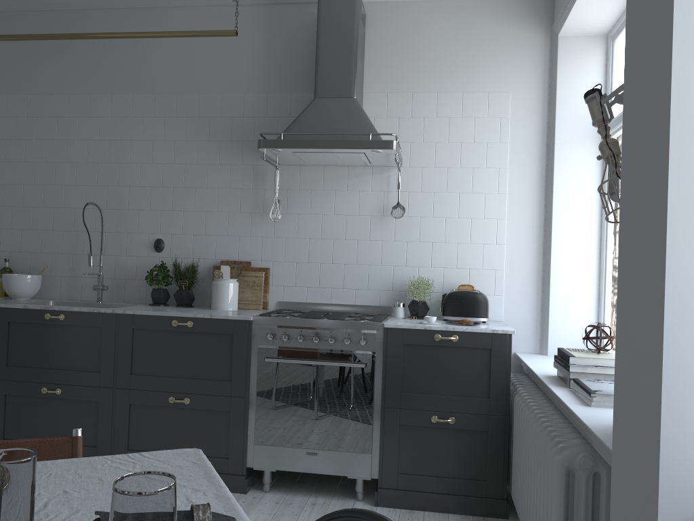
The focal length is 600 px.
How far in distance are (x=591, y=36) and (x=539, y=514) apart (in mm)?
2885

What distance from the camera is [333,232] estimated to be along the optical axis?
410 centimetres

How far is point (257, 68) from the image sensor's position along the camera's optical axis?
420 centimetres

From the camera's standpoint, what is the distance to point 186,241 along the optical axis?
13.9 feet

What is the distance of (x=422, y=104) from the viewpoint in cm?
402

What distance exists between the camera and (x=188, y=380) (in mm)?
3583

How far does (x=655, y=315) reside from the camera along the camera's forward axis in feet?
4.38

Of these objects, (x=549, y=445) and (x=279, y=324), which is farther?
(x=279, y=324)

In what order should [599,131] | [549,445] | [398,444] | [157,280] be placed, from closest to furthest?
[599,131]
[549,445]
[398,444]
[157,280]

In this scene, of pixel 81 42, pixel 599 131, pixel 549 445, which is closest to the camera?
pixel 599 131

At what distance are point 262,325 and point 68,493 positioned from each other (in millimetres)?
2267

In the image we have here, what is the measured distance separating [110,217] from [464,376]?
108 inches

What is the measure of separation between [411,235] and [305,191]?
780mm

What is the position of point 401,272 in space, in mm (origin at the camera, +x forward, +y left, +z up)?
(4026, -365, -79)

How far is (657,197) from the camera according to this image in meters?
1.35

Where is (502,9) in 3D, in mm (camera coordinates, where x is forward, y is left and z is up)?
(3963, -1026, 1651)

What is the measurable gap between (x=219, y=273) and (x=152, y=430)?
1.05 m

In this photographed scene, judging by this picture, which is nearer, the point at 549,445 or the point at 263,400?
the point at 549,445

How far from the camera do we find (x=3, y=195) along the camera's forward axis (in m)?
4.47

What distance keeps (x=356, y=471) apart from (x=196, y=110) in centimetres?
266

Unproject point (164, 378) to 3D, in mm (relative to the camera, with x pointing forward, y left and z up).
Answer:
(3605, 1096, -709)

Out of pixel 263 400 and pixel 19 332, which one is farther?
pixel 19 332

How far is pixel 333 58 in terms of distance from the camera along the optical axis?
380cm
